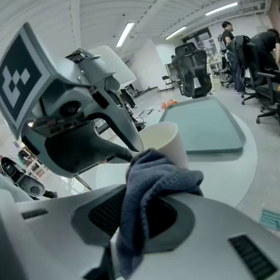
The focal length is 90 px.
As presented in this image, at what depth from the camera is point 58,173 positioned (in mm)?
63

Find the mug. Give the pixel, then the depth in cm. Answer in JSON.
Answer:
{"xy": [164, 140], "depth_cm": 16.0}

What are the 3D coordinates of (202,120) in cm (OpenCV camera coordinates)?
(19.9, -6.1, 26.3)

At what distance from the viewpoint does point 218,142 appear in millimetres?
174

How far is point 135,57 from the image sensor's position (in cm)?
371.5

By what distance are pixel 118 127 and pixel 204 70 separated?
1.630m

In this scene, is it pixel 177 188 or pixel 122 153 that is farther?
pixel 122 153

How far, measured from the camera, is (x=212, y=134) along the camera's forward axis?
7.85 inches

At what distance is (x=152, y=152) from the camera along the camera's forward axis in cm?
11.4

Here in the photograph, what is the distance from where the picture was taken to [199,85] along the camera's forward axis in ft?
3.706

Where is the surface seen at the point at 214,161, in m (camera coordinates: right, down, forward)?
(0.144, 0.041, 0.149)

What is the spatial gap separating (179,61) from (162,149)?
1.534m

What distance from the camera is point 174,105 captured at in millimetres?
447

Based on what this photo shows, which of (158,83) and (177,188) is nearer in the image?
(177,188)

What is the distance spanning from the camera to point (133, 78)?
0.277m

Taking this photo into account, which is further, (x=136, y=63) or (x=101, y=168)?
(x=136, y=63)

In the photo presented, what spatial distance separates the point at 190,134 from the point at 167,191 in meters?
0.209

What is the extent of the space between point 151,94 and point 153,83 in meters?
0.601
